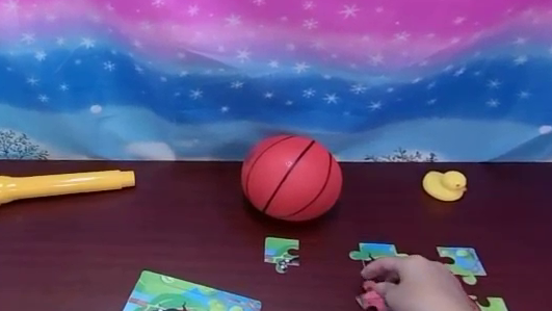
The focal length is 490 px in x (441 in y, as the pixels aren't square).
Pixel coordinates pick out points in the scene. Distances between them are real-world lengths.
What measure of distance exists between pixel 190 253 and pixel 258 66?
0.276 m

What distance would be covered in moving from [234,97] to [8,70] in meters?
0.296

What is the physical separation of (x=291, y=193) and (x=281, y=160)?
50 mm

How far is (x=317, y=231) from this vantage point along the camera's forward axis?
683 mm

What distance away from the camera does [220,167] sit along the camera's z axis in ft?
2.489

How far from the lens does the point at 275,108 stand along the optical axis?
0.678m

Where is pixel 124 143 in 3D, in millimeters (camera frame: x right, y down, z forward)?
(-226, -21, 715)

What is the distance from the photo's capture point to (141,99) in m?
0.671

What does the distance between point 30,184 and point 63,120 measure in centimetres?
11.5

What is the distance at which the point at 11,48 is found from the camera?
54.1 cm

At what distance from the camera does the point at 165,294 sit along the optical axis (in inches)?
22.32

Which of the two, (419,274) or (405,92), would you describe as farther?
(405,92)

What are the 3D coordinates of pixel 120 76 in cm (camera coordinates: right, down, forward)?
(-20.8, -12.1, 64.0)

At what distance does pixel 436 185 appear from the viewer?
0.747 m

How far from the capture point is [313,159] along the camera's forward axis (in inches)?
24.58

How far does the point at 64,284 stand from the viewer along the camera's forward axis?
55.7 cm

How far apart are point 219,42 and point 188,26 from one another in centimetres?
4.5

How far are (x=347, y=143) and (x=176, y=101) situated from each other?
267 millimetres

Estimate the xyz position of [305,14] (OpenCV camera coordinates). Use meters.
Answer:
(0.029, -0.170, 0.557)

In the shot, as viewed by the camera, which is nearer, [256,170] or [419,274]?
[419,274]
